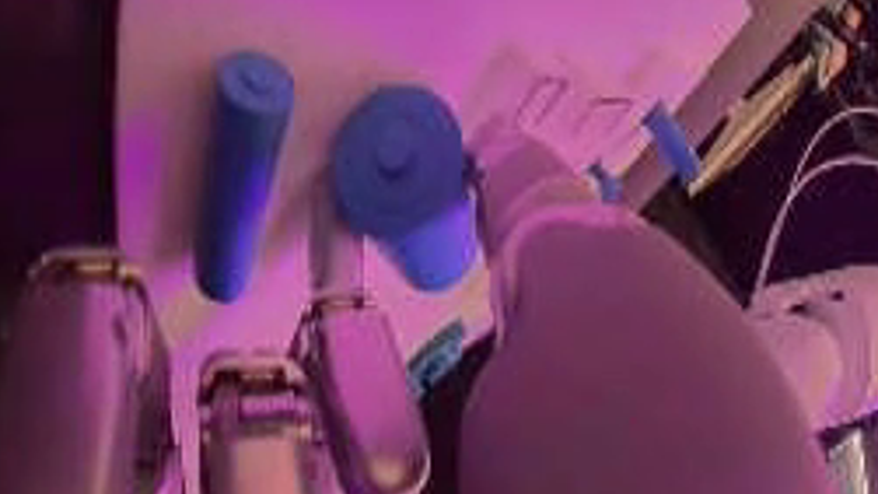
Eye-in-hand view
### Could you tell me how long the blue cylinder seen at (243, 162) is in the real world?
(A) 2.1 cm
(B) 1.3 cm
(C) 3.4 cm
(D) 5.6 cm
(D)

